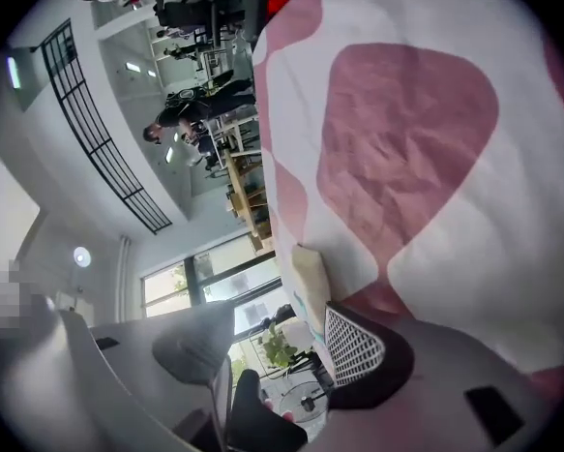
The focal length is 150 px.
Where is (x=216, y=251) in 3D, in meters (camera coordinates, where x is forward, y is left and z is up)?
(4.033, 1.938, -0.735)

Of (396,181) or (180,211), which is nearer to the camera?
(396,181)

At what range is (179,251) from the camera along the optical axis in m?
3.68

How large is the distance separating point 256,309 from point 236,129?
3465 mm

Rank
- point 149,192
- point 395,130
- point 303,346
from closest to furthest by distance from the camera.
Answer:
point 395,130 → point 303,346 → point 149,192

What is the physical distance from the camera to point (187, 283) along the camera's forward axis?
3372mm

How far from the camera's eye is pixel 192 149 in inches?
234.92

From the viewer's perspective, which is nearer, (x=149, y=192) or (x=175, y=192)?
(x=149, y=192)

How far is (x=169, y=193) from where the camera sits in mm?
3512

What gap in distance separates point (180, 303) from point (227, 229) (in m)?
2.42

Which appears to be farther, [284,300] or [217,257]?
[217,257]

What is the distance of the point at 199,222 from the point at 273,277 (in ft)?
9.59

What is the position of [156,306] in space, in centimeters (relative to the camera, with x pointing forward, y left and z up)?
(295.7, 351.7, -222.1)

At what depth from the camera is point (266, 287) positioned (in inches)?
132.72

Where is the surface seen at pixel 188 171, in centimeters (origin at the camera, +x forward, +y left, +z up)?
(618.3, 457.1, 268.5)

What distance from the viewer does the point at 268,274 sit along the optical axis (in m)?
3.59

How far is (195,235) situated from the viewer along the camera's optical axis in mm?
3998

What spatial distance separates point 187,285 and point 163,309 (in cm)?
102.9

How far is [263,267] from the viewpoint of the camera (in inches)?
146.15

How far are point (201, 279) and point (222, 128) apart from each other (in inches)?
142.22

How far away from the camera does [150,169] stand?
106.30 inches

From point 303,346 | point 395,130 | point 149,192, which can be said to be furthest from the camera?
point 149,192

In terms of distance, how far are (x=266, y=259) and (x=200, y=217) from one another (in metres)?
2.65
